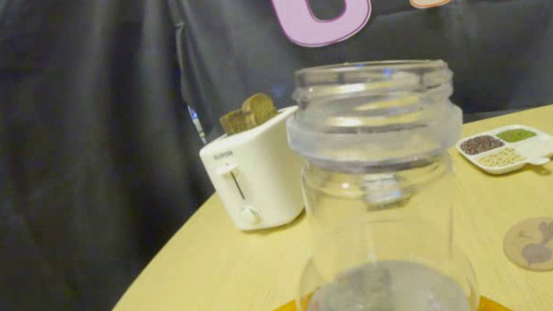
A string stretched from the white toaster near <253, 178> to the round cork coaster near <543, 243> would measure 0.371 meters.
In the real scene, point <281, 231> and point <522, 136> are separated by 0.469 meters, point to point.
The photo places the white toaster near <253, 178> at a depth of 0.416 meters.
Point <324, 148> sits 0.076 meters from the camera.
